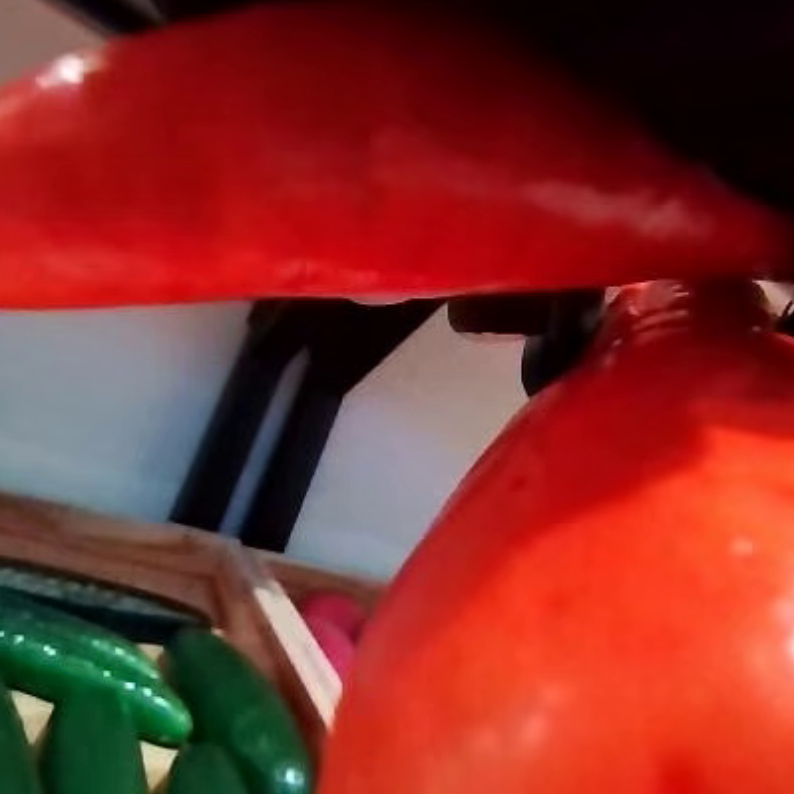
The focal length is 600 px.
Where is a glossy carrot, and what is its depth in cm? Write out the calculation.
Pixel: (357, 146)
Edges: (318, 0), (327, 292)
Apparent size = √((327 - 318)² + (292 - 0)²) = 292 px
Actual size ≈ 3.1 cm
Distance = focal length × actual size / apparent size = 600 × 3.1 / 292 = 6.4 cm
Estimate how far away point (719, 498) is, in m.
0.065
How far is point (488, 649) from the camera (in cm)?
6.2
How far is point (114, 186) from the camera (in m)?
0.061
